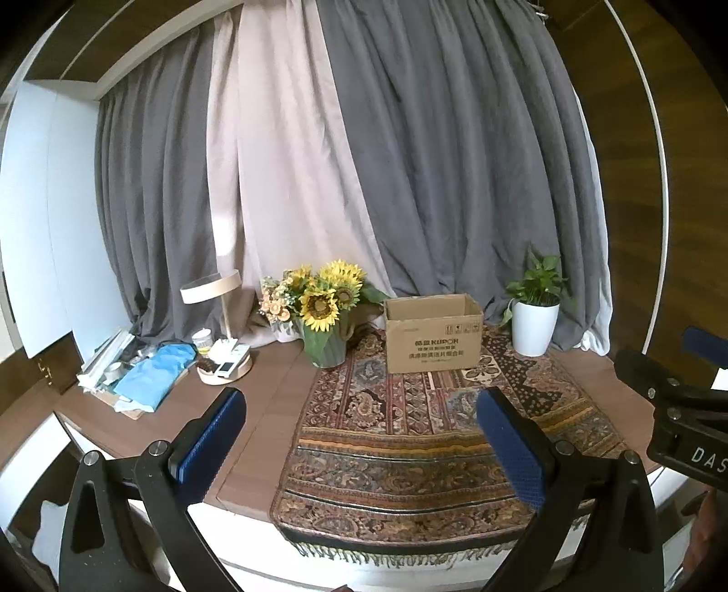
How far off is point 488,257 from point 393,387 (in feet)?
1.419

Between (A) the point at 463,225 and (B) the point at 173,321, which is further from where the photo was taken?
(B) the point at 173,321

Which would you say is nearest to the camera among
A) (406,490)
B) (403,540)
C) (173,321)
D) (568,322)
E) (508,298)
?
(403,540)

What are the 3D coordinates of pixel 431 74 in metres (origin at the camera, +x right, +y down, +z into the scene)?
(0.196, -0.654, 0.555)

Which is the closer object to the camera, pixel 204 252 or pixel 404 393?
pixel 404 393

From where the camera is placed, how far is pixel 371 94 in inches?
22.40

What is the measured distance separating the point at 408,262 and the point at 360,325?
259 millimetres

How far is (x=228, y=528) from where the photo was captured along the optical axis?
1.128 feet

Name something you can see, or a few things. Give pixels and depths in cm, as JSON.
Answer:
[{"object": "patterned rug", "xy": [410, 456], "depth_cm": 43.9}, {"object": "white potted plant", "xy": [535, 319], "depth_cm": 61.6}, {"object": "open cardboard box", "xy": [433, 335], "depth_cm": 62.9}, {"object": "sunflower vase", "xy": [324, 314], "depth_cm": 61.9}]

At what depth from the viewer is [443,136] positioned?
2.061 feet

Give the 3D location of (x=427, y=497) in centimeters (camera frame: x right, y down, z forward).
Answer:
(10.3, 29.0, 35.3)

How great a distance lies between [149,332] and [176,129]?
801 mm

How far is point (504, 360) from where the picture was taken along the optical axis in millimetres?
667

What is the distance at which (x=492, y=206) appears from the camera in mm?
715

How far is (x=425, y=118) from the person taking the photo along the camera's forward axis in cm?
59.6

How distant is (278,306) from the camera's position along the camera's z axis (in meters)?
0.613

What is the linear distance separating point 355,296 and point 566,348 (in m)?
0.623

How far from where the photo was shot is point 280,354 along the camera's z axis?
84.3cm
